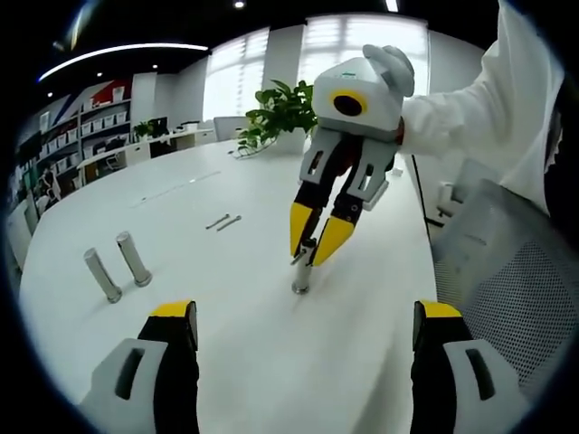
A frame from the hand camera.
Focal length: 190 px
Which one is more in the foreground, the table at pixel (298,362) or pixel (198,75)? Reply in plain English.
Answer: The table at pixel (298,362).
If you measured from the camera, how much farther would pixel (159,261) be than pixel (373,174)? Reply in plain English.
Answer: It's 45 mm deeper.
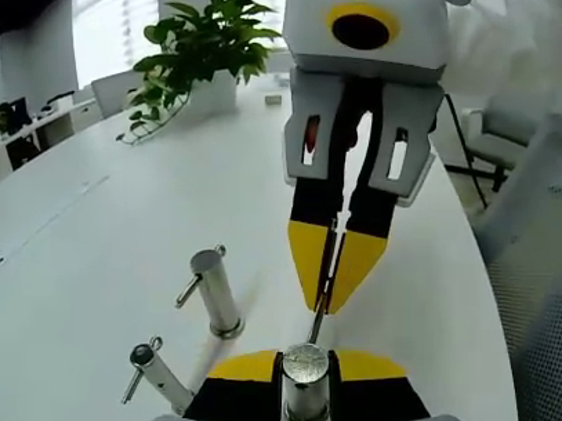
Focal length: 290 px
Which one is more in the foreground, the upright metal pin at pixel (307,392) or the potted plant at pixel (200,44)? Reply in plain English.
Answer: The upright metal pin.
If you measured from the camera, how much farther would pixel (151,53) be than pixel (159,302)? Reply in plain English.
Answer: It's 2355 mm deeper.
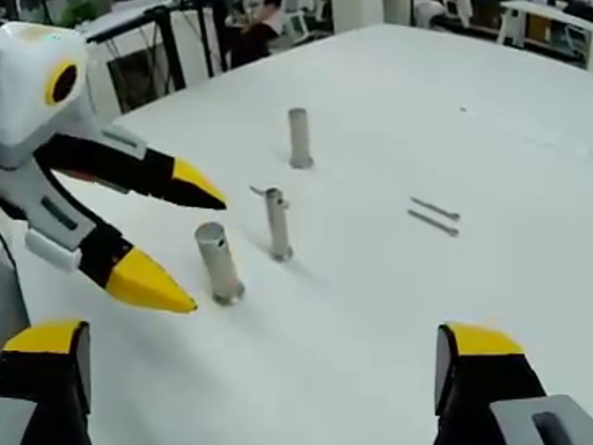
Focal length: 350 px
Which one is more in the foreground, pixel (341,250) or pixel (447,44)? Reply in plain English.
Answer: Pixel (341,250).
If you measured from the camera, how much farther would pixel (445,0) be than pixel (155,365)? Reply in plain English.
Answer: It's 3294 mm deeper.
